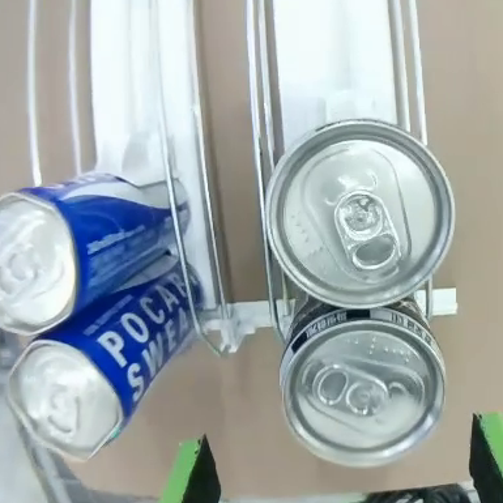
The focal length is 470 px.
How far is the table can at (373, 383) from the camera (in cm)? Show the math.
Physical size ≈ 5.3 cm
Opposite edges: (281, 383), (444, 383)
Apparent size = 444 − 281 = 163 px
Distance = focal length × physical size / apparent size = 470 × 5.3 / 163 = 15.3 cm
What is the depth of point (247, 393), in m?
0.315
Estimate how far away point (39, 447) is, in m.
1.387
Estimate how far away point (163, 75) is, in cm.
24.7
